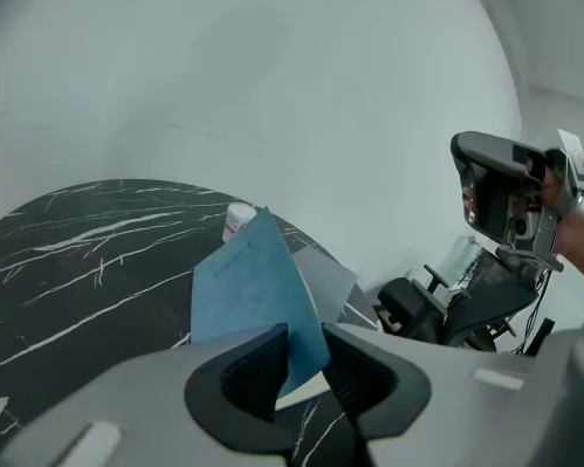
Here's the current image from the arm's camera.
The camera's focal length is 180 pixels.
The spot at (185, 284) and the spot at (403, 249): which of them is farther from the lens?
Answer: spot at (403, 249)
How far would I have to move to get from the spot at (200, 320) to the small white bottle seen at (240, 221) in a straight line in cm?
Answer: 19.7
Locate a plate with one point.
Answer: not visible
